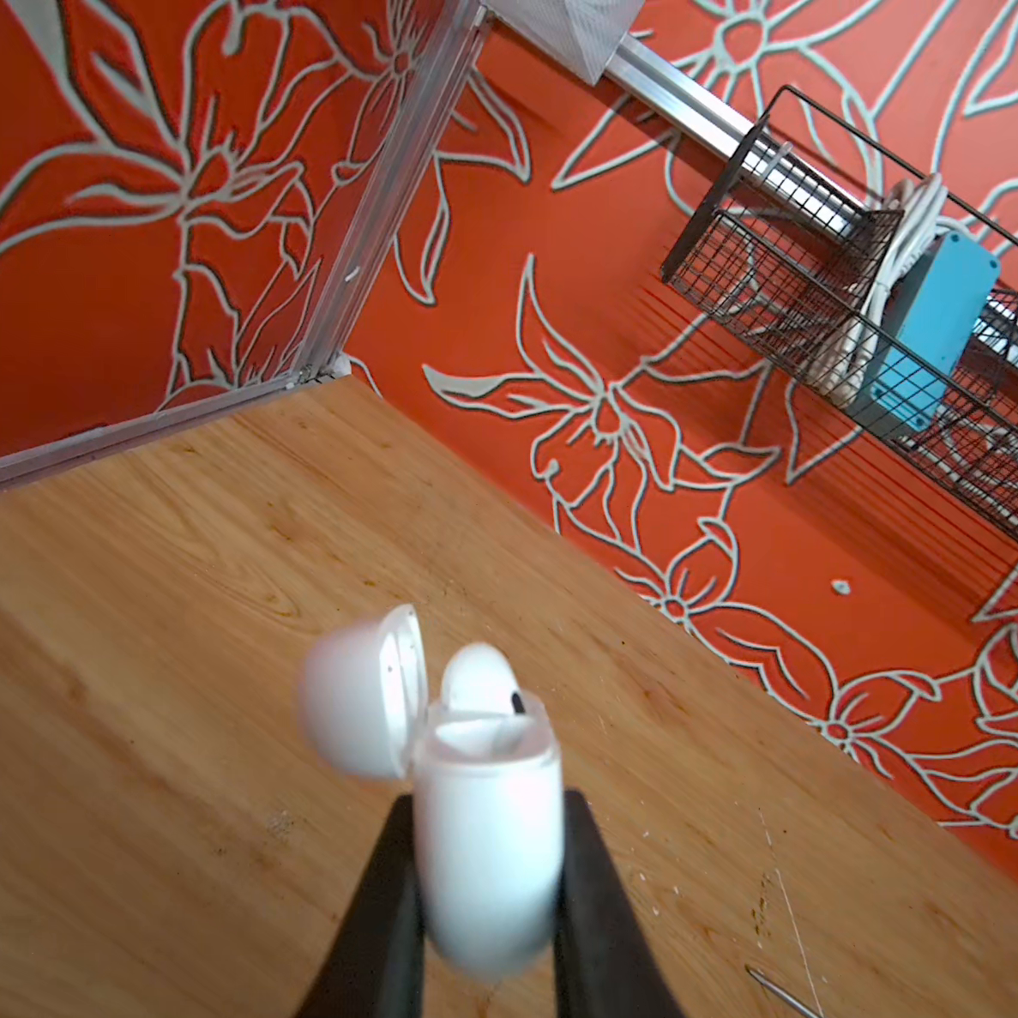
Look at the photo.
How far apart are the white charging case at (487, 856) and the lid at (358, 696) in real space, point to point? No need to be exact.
approximately 27 mm
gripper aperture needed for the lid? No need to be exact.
approximately 19 mm
